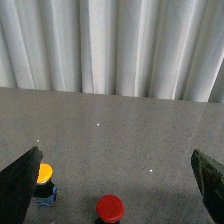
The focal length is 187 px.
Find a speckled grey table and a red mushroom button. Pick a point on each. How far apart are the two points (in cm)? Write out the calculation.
Speckled grey table: pixel (135, 135), depth ≈ 50.9 cm
Red mushroom button: pixel (110, 207), depth ≈ 25.9 cm
Difference across the image ≈ 11.2 cm
Depth difference = 50.9 - 25.9 = 25.0 cm
Distance = √(difference across the image² + depth difference²) = √(11.2² + 25.0²) = 27.4 cm
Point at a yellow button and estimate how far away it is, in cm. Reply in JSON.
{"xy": [45, 174], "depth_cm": 30.2}
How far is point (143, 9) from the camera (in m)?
0.553
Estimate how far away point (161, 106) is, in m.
0.653
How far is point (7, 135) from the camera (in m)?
0.514
